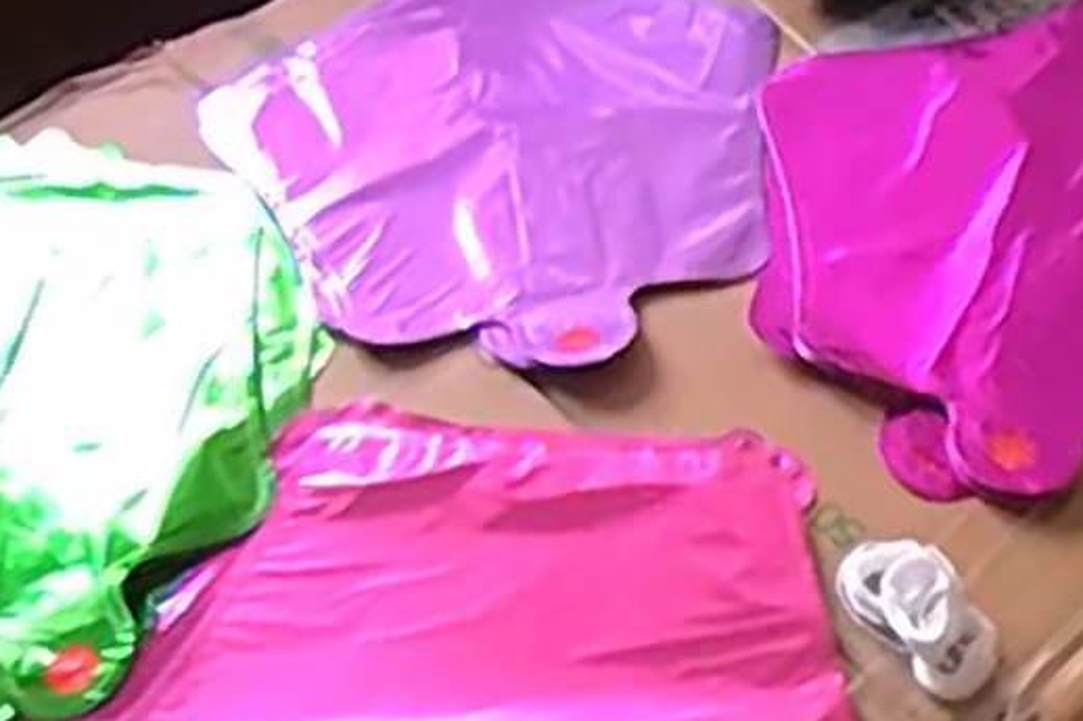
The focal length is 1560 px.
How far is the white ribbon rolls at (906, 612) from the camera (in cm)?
47.3
